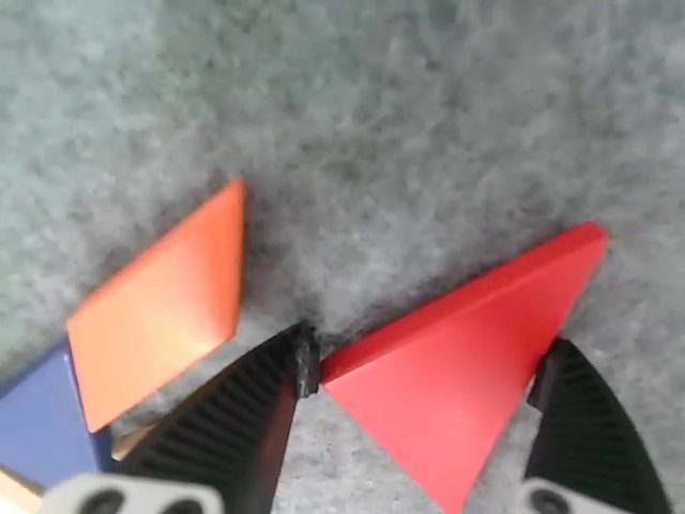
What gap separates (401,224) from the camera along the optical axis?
0.314 feet

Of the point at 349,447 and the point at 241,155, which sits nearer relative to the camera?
the point at 241,155

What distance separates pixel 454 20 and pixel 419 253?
43 mm

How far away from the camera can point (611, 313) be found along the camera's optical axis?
0.350 ft

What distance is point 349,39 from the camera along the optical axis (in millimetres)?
77

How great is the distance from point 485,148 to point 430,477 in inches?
3.61

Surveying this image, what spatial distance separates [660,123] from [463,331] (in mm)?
53

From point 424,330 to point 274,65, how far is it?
0.06 metres

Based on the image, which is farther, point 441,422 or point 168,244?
point 441,422

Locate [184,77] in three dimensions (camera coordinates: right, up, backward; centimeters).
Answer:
(-2.5, 2.9, -8.1)

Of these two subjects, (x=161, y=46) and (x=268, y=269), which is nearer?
(x=161, y=46)

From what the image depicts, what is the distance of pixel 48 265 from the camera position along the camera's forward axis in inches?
4.06

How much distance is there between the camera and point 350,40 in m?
0.08

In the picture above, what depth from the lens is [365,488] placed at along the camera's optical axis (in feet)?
0.48

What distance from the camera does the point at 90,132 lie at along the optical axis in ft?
0.28

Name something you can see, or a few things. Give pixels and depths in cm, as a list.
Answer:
- orange parallelogram (162, 311): 10.1 cm
- red triangle (471, 354): 10.9 cm

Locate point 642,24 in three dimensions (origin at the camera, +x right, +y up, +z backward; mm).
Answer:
(47, 35, -75)

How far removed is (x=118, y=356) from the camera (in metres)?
0.11
